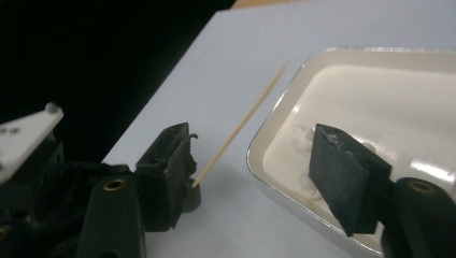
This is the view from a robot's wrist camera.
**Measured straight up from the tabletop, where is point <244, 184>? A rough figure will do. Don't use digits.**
zero inches

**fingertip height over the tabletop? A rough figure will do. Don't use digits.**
four inches

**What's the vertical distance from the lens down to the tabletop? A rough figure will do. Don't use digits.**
seven inches

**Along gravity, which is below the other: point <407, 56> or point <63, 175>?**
point <407, 56>

